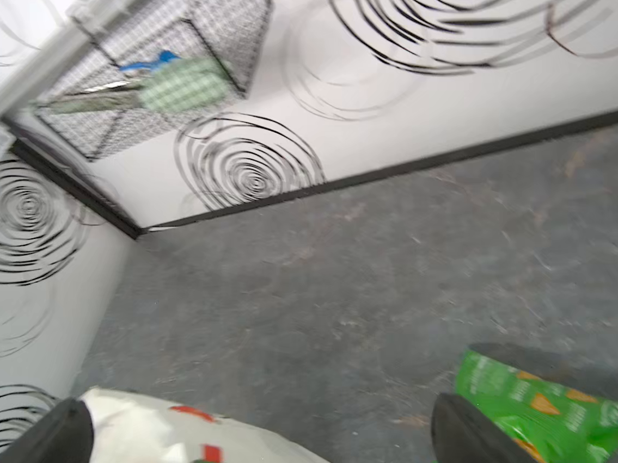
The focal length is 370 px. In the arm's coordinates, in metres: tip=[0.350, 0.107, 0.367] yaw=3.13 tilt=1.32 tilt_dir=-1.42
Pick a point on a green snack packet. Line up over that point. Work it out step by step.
Green snack packet: pixel (542, 418)
Spot straight below the gripper: below the picture
Error right in the picture ≈ 0.075 m
Error up in the picture ≈ 0.066 m
Picture right, in the arm's axes = (cos(yaw), sin(yaw)) = (cos(3.13), sin(3.13)) = (-1.000, 0.012)
Picture up, in the arm's axes = (-sin(yaw), cos(yaw)) = (-0.012, -1.000)
Move = error right × picture right + error up × picture up = 0.075 × (-1.000, 0.012) + 0.066 × (-0.012, -1.000) = (-0.076, -0.065) m
New position = tip + move = (0.350, 0.107) + (-0.076, -0.065) = (0.274, 0.042) m
Distance to move = √((-0.076)² + (-0.065)²) = 0.100 m
Lined up to begin with (within 0.02 m)? 0.100 ≥ 0.02, so no
